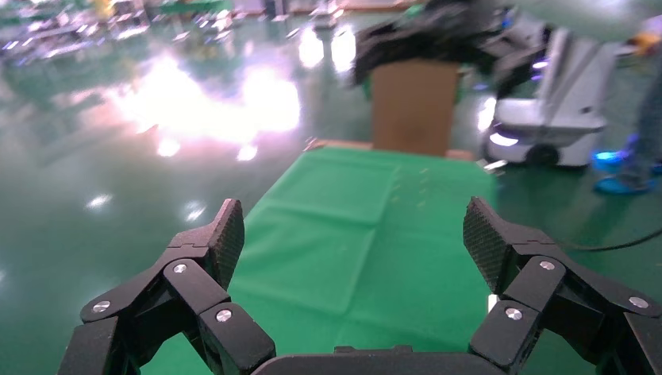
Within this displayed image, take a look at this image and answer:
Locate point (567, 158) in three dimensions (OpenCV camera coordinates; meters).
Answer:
(1.416, -0.173, 2.049)

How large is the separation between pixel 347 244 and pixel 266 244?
0.582 ft

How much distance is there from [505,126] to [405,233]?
1631 millimetres

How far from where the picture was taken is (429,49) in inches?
11.92

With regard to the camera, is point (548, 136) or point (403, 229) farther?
point (548, 136)

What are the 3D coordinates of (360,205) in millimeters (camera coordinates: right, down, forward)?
(74, 45, 862)

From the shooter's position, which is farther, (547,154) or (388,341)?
(547,154)

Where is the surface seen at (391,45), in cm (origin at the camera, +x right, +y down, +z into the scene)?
(5.1, -12.0, 29.3)

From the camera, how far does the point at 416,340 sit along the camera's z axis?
1.852 feet

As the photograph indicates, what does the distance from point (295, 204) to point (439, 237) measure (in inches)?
13.84

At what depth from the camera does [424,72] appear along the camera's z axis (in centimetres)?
151.0

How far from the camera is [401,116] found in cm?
164.9

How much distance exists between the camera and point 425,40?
299 mm

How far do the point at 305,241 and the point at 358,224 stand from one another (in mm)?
130

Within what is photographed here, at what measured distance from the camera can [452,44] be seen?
299 mm

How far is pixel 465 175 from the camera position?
94.4 cm

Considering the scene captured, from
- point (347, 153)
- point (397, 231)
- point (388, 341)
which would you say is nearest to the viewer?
point (388, 341)

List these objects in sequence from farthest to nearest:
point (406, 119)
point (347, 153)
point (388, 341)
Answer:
1. point (406, 119)
2. point (347, 153)
3. point (388, 341)

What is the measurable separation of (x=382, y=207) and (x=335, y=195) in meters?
0.127

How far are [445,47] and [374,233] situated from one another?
52.7cm

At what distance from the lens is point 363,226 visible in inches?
31.46

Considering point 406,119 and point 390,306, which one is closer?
point 390,306

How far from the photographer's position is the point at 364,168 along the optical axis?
99.9cm
